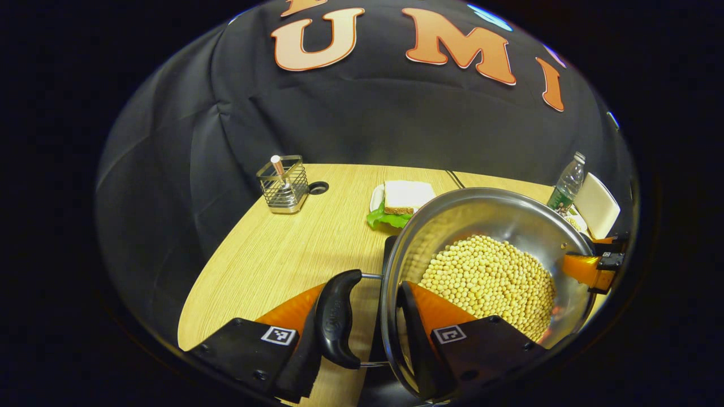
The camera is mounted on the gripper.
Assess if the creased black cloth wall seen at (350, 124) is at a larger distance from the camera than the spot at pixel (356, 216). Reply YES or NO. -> YES
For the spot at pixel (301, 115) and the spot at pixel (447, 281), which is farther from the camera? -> Of the spot at pixel (301, 115) and the spot at pixel (447, 281), the more remote from the camera is the spot at pixel (301, 115).
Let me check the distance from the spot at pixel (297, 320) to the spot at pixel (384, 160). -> The segment joining the spot at pixel (297, 320) and the spot at pixel (384, 160) has a length of 60.0cm.
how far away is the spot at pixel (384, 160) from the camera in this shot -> From the viewpoint of this photo, the spot at pixel (384, 160) is 61.2cm away.
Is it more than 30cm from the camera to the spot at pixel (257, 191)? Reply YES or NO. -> YES
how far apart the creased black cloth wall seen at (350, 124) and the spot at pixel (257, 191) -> The 3D distance between the creased black cloth wall seen at (350, 124) and the spot at pixel (257, 191) comes to 47.3cm.
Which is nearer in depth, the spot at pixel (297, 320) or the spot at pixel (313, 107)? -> Between the spot at pixel (297, 320) and the spot at pixel (313, 107), the one more in the foreground is the spot at pixel (297, 320).
